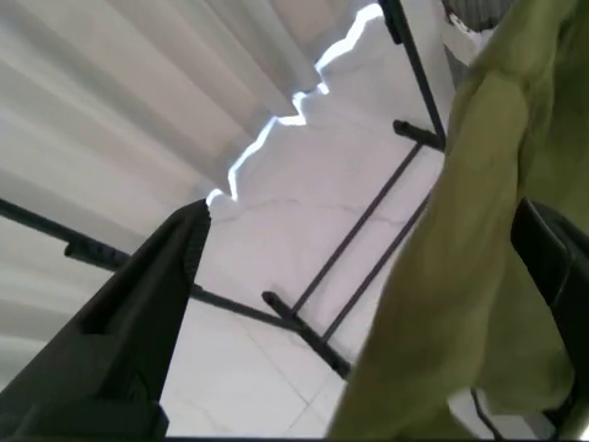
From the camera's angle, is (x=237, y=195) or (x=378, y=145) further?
(x=237, y=195)

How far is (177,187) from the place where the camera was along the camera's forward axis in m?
1.568

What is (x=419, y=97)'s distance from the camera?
1353 millimetres

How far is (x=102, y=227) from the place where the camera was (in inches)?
56.85

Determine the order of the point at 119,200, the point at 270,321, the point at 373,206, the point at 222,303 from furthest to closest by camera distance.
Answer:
1. the point at 119,200
2. the point at 373,206
3. the point at 270,321
4. the point at 222,303

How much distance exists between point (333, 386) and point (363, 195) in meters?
0.592

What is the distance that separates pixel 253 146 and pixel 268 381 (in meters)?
0.910

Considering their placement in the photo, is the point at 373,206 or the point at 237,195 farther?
the point at 237,195

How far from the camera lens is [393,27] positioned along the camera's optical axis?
855 mm

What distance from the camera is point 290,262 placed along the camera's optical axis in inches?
52.97

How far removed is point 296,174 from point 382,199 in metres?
0.373

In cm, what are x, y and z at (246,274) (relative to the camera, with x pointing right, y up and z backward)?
(-16.6, -18.8, -141.9)

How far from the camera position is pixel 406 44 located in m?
0.879

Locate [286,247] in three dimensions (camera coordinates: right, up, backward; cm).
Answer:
(-2.4, -9.1, -137.8)

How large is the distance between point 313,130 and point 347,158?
222mm

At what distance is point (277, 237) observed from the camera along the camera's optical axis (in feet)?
4.640

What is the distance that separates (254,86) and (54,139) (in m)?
0.682

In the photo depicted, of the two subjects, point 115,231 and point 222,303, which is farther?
point 115,231

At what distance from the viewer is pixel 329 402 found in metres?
1.083

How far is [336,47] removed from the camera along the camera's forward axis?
1.661 metres

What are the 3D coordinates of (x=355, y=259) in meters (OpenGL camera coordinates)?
(0.190, -0.120, -1.223)

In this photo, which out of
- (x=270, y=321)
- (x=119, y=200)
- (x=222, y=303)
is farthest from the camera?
(x=119, y=200)

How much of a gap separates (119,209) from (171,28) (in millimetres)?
631
